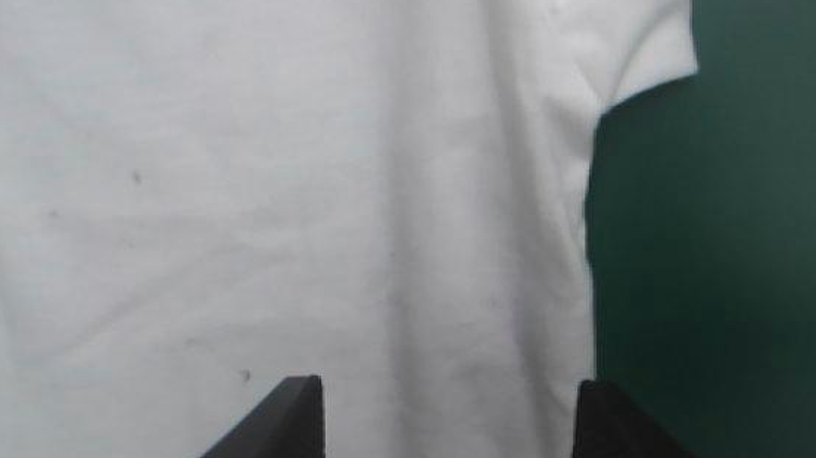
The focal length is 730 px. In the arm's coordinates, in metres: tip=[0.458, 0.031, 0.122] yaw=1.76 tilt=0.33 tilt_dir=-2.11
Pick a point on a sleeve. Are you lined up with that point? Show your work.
Sleeve: pixel (632, 22)
Going straight down, the gripper lands at: (486, 367)
Error right in the image ≈ 0.027 m
Error up in the image ≈ 0.070 m
Image right, in the arm's axes = (cos(yaw), sin(yaw)) = (cos(1.76), sin(1.76)) = (-0.188, 0.982)
Image up, in the arm's axes = (-sin(yaw), cos(yaw)) = (-0.982, -0.188)
Move = error right × image right + error up × image up = 0.027 × (-0.188, 0.982) + 0.070 × (-0.982, -0.188) = (-0.074, 0.013) m
Target = tip + move = (0.458, 0.031) + (-0.074, 0.013) = (0.384, 0.044) m
Distance to move = √((-0.074)² + 0.013²) = 0.075 m
Lined up (within 0.02 m)? 0.075 ≥ 0.02, so no
